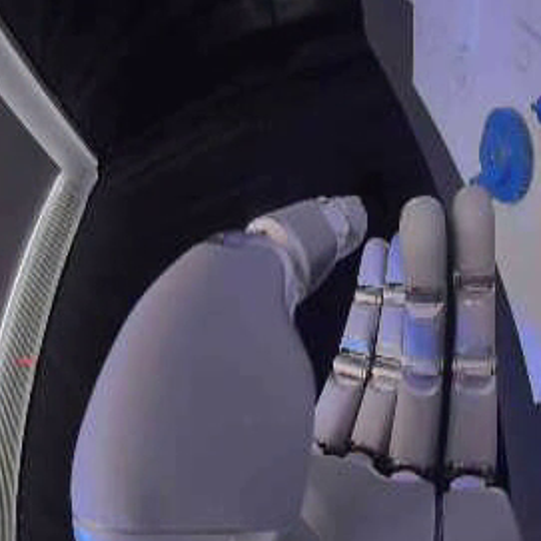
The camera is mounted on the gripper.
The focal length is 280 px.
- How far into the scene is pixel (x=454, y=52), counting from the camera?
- 20cm
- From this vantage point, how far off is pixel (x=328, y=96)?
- 101cm
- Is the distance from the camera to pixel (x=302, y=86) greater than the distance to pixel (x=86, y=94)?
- no
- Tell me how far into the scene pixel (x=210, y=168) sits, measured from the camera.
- 111cm
